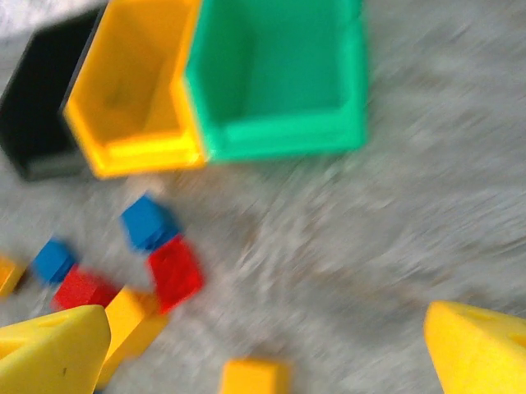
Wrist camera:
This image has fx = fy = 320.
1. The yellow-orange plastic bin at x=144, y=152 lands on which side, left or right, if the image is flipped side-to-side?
right
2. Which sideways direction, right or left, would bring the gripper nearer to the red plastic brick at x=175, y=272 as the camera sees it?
left
